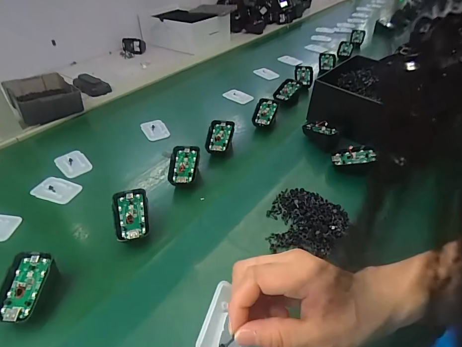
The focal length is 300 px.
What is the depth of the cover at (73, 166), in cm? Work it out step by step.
Opposite edges: (59, 170), (87, 158)
Actual span: about 5.1 cm
Apparent span = sqrt((87 - 59)^2 + (170 - 158)^2) = 30 px
Depth = focal length * actual span / apparent span = 300 * 5.1 / 30 = 51.0 cm
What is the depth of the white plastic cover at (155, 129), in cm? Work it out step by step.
Opposite edges: (143, 133), (167, 127)
Actual span: about 4.8 cm
Apparent span = sqrt((167 - 143)^2 + (133 - 127)^2) = 25 px
Depth = focal length * actual span / apparent span = 300 * 4.8 / 25 = 57.6 cm
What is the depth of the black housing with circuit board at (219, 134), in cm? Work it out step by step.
Opposite edges: (219, 120), (219, 152)
Actual span: about 5.8 cm
Apparent span = 152 - 120 = 32 px
Depth = focal length * actual span / apparent span = 300 * 5.8 / 32 = 54.4 cm
